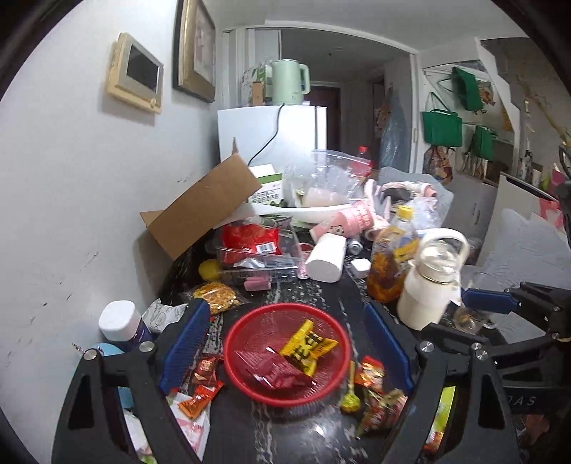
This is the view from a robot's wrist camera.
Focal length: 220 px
farther from camera (the surface at <339, 165> vs the surface at <264, 418>): the surface at <339, 165>
est. distance the surface at <129, 210> to the dark marble table located at <321, 292>: 0.453 m
red basket (x, y): <249, 321>
yellow peanut packet position in the image: <307, 345>
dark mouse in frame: no
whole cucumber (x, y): not in the image
3D distance between the surface at <418, 162> and the surface at <331, 315>: 1.914 m
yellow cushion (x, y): no yellow cushion visible
